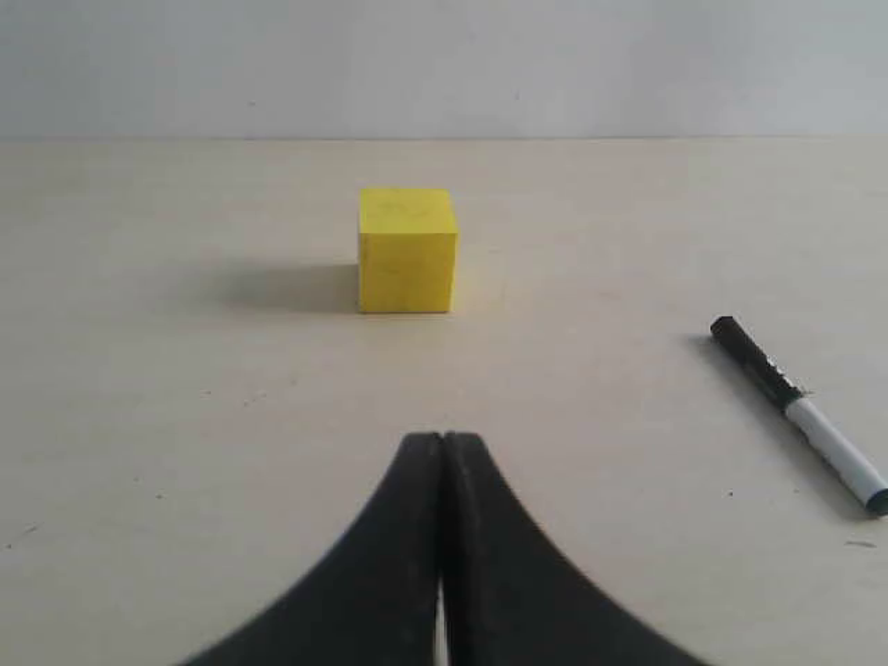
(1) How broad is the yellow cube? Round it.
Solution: Approx. 0.06 m.
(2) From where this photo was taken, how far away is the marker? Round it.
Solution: Approx. 0.38 m.
